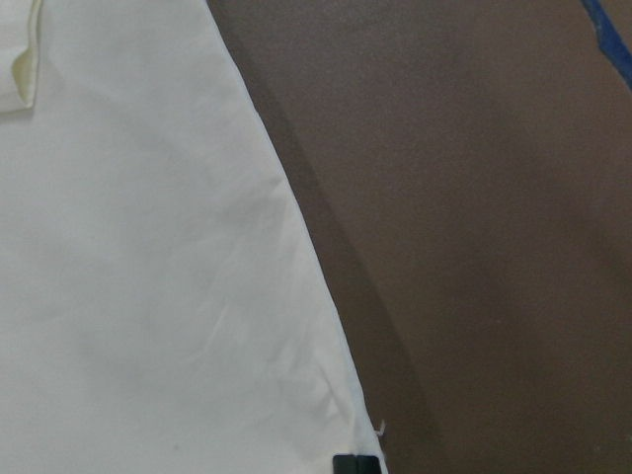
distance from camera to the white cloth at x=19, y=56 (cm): 22.0
